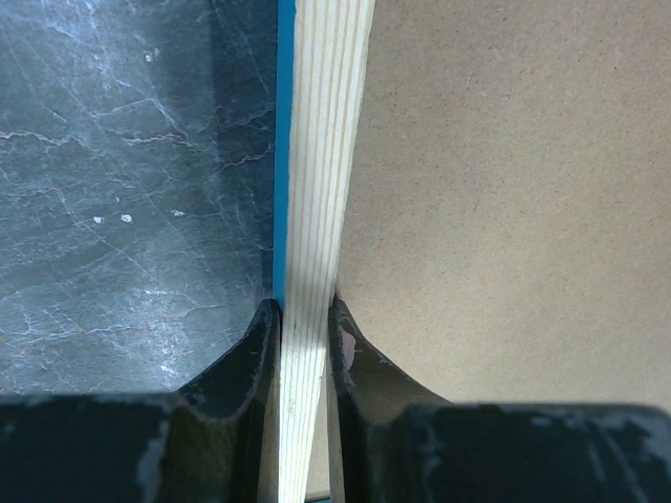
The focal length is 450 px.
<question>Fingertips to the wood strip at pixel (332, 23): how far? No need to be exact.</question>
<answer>Close to 9 centimeters.</answer>
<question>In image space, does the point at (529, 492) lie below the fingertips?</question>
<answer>Yes.</answer>
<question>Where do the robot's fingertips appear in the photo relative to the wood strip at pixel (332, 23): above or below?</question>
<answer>In the photo, the robot's fingertips are below the wood strip at pixel (332, 23).</answer>
